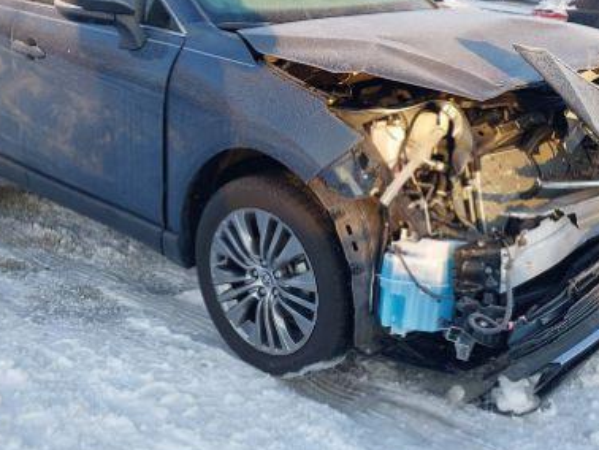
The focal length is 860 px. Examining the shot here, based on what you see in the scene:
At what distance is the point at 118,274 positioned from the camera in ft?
14.9

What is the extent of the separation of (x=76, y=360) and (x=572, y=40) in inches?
97.7

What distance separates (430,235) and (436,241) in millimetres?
33

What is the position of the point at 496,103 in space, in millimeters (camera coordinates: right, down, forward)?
(762, -468, 3289)

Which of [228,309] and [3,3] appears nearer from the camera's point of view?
[228,309]

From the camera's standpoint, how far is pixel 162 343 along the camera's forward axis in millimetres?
3795

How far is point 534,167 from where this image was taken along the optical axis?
337cm

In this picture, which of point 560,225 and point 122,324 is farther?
point 122,324

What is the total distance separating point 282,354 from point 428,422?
628mm

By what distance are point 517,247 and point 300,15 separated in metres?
1.54

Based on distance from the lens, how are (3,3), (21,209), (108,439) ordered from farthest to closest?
(21,209) → (3,3) → (108,439)

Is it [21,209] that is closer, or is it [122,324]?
[122,324]

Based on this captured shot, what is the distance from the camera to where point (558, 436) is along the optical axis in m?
3.25

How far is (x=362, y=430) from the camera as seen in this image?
3279 mm

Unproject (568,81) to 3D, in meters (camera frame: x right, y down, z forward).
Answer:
(0.96, -0.51, 3.02)

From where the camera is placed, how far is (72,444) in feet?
9.94

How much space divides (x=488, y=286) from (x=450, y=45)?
0.96 meters

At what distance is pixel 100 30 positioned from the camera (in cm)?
393

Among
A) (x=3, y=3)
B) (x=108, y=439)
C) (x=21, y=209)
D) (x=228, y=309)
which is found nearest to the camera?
(x=108, y=439)

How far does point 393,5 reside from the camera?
172 inches

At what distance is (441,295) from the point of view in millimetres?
3059

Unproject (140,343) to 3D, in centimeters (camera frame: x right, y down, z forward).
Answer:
(-70, 52, 379)

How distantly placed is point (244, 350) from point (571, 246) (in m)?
1.40
